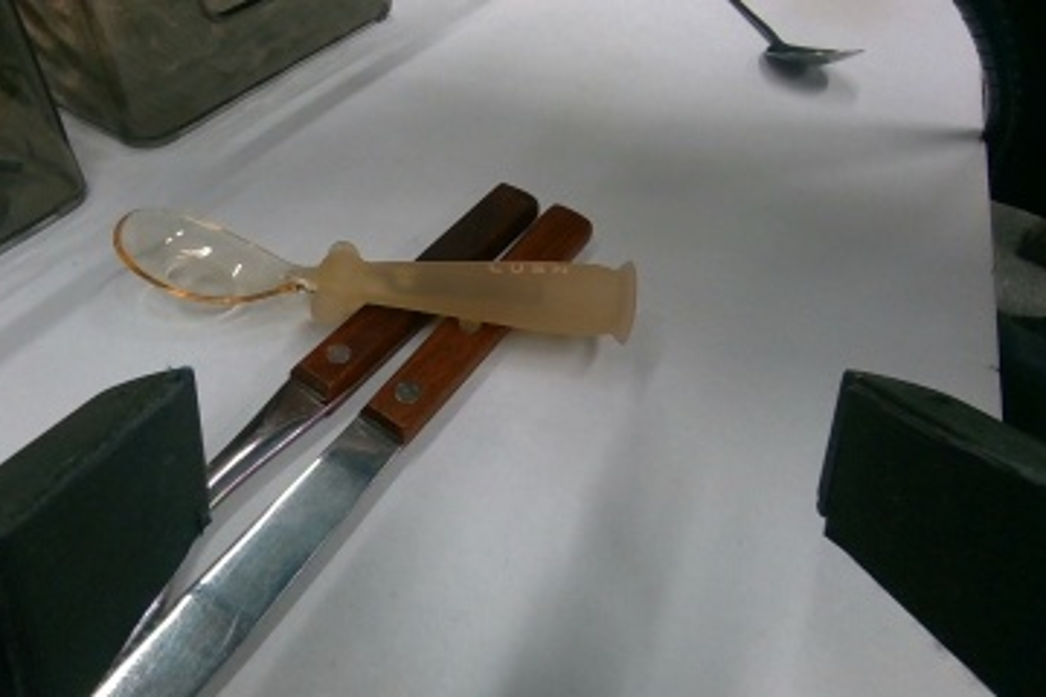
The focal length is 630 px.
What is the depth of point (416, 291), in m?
0.156
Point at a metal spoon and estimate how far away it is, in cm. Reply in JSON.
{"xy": [783, 50], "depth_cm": 30.0}
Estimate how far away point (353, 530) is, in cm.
13.4
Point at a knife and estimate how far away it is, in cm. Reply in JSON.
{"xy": [228, 611], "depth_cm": 12.0}
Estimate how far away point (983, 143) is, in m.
0.271
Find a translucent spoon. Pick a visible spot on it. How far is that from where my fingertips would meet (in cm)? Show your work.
Where the fingertips would meet: pixel (513, 384), depth ≈ 11.2 cm
Translucent spoon: pixel (544, 297), depth ≈ 15.1 cm
Ahead = object depth − fingertip depth = 15.1 − 11.2 = 3.9 cm
Right of the fingertips ≈ 1.1 cm
Down from the fingertips ≈ -1.9 cm
Distance = √(ahead² + right² + down²) = √(3.9² + 1.1² + (-1.9)²) = 4.5 cm
